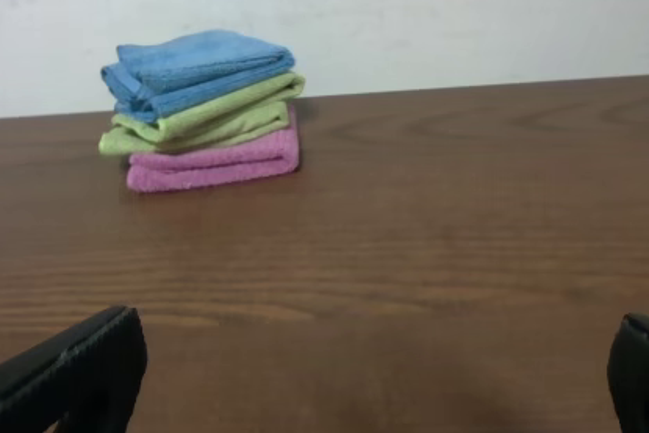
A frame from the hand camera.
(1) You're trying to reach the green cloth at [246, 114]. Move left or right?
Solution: left
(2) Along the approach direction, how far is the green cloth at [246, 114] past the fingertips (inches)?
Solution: 15.0 inches
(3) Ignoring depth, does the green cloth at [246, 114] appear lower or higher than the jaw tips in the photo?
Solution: higher
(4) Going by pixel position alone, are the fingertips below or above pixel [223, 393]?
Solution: above
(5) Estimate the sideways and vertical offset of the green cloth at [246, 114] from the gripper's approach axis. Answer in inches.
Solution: 4.8 inches to the left, then 4.2 inches down
